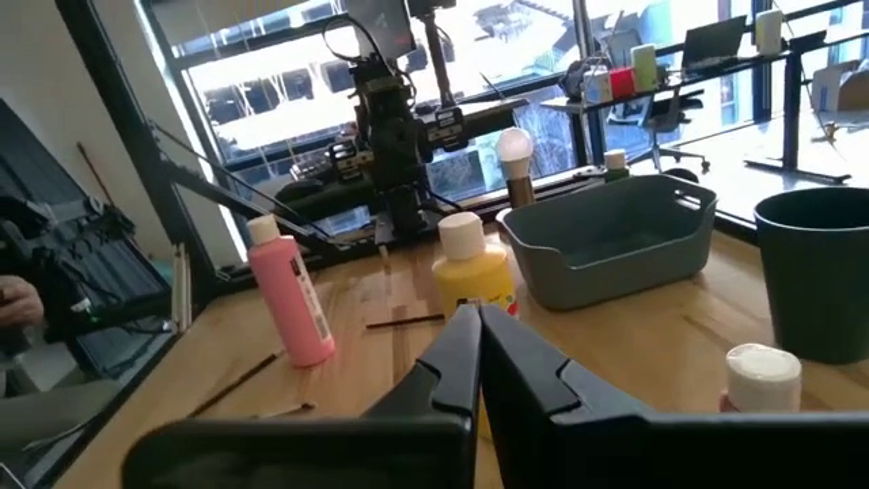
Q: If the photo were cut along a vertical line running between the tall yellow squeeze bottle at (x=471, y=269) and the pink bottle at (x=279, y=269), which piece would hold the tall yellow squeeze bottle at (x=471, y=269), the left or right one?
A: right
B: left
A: A
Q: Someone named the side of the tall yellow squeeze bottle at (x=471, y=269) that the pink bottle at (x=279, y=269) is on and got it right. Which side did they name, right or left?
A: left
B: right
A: A
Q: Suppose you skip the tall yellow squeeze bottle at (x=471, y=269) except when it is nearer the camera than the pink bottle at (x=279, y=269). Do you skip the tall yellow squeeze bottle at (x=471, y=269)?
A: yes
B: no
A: B
